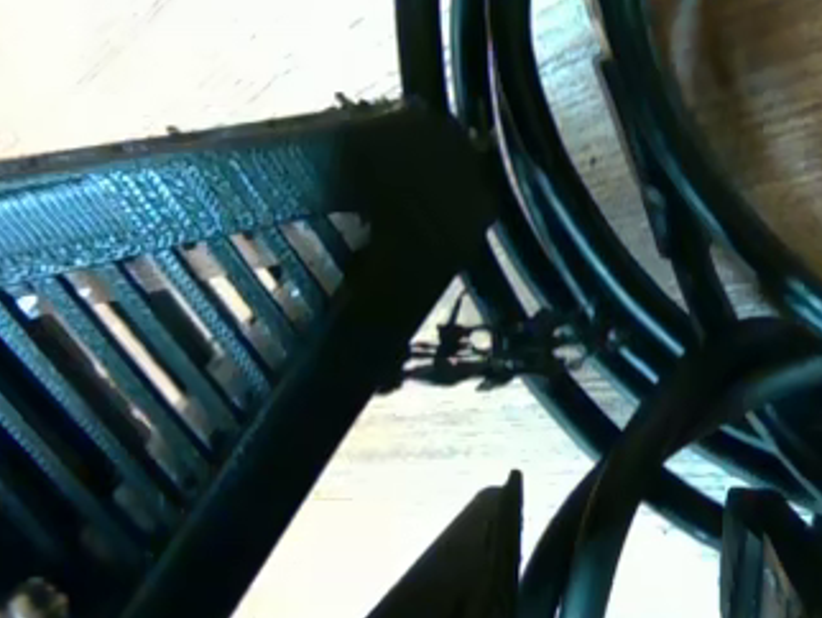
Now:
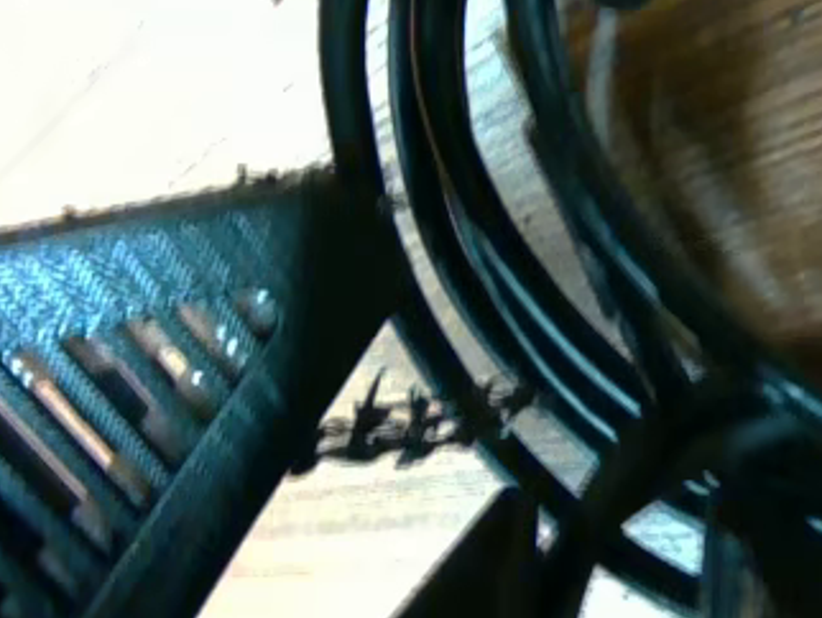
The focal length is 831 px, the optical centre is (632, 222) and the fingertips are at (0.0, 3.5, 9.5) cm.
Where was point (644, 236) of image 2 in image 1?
[714, 176]
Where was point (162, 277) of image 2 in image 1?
[269, 196]
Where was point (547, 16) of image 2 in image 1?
out of view
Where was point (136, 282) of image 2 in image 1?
[246, 199]
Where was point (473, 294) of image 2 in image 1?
[521, 232]
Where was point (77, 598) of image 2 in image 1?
[186, 493]
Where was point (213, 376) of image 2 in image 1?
[312, 292]
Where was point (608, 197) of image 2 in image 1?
[680, 135]
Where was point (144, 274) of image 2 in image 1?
[253, 192]
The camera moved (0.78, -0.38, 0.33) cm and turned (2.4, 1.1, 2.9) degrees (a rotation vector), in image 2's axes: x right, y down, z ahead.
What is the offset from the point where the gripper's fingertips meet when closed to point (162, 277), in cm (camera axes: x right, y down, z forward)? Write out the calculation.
In image 1: (269, 196)
Lens distortion: small
Corrected for the turn = (269, 196) rotated by (-2.4, -1.1, -2.9) degrees = (250, 250)
Disparity in x = 250 - 162 = 88 px
Pixels from centre = 250 - 632 = -382 px
Depth = (focal length * move right - pixels from centre * move ahead) / disparity = (831 * 0.78 - (-382) * 0.33) / 88 = (648.18 - (-126.06)) / 88 = 774.24 / 88 = 8.8 cm
Right of the camera = (x - centre x) * depth / focal length = (162 - 632) * 8.8 / 831 = -5.0 cm
Down from the camera = (y - centre y) * depth / focal length = (277 - 222) * 8.8 / 831 = 0.6 cm
From the fingertips = (right, down, depth) - fingertips = (-5.0, 0.6, 8.8) - (0.0, 3.5, 9.5) = (-5.0, -2.9, -0.7) cm
Between the fingers? no
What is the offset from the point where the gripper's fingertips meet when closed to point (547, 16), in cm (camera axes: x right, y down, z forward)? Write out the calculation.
In image 1: out of view, so can't triangulate
Depth ~ 10.4 cm
Right of the camera = (x - centre x) * depth / focal length = (547 - 632) * 10.4 / 831 = -1.1 cm
Down from the camera = (y - centre y) * depth / focal length = (16 - 222) * 10.4 / 831 = -2.6 cm
From the fingertips = (right, down, depth) - fingertips = (-1.1, -2.6, 10.4) - (0.0, 3.5, 9.5) = (-1.1, -6.1, 0.9) cm
Between the fingers? no
